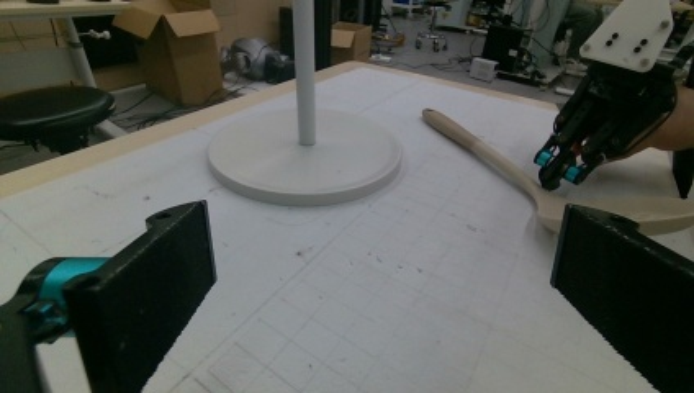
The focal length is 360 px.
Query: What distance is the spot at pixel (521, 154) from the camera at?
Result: I'd say 0.429 metres.
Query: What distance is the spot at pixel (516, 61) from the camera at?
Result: I'd say 3.164 metres.
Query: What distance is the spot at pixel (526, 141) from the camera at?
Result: I'd say 0.464 metres.
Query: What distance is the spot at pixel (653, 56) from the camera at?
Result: I'd say 0.274 metres.
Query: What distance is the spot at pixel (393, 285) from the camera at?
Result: I'd say 0.245 metres.
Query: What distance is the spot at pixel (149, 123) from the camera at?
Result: I'd say 1.896 metres.
